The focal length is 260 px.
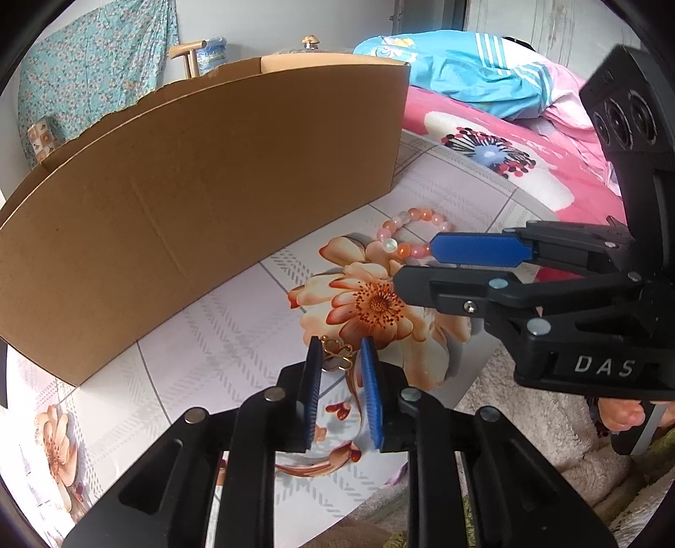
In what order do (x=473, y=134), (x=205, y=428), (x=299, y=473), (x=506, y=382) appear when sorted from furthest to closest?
(x=473, y=134)
(x=506, y=382)
(x=299, y=473)
(x=205, y=428)

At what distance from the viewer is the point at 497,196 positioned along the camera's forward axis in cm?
18.9

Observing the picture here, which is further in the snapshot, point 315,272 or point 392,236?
point 392,236

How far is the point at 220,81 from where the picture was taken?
0.677 ft

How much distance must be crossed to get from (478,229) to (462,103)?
1.405 ft

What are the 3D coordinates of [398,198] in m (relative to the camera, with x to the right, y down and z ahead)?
(0.051, -0.072, 0.205)

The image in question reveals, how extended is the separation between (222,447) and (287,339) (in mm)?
73

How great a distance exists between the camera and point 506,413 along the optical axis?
0.14 m

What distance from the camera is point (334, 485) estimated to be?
0.291 feet

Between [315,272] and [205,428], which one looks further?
[315,272]

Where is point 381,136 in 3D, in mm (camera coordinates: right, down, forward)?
(29, -99, 153)

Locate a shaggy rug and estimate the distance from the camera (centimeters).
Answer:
[527, 413], 13.5 centimeters

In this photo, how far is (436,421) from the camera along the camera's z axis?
61mm

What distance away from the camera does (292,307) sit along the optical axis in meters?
0.14

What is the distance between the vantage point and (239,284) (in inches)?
5.98

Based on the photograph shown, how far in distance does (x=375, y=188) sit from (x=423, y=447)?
180 millimetres

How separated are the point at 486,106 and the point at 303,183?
0.57 metres

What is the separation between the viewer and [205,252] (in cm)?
12.4

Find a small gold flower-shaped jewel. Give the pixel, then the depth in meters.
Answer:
(336,356), 0.127 meters
